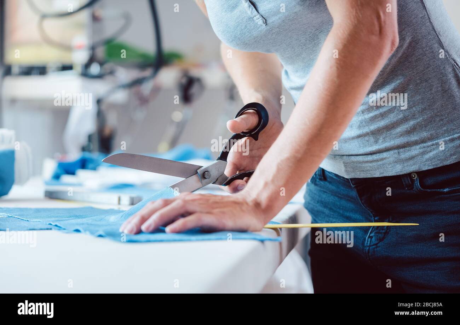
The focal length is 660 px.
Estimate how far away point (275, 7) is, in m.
0.946
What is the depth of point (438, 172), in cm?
98.7
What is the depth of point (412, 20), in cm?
95.6
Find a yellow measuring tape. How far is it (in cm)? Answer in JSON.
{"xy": [337, 225], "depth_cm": 91.0}
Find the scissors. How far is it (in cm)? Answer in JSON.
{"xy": [191, 170], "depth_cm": 100.1}
